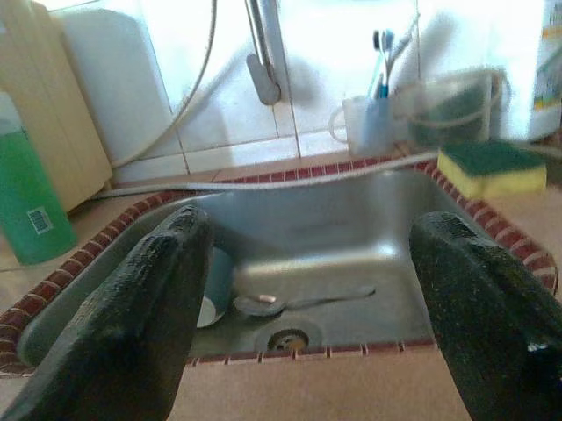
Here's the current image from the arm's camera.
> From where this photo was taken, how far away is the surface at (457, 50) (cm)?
~50.2 cm
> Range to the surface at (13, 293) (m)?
~0.329 m
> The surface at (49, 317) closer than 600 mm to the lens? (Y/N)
Y
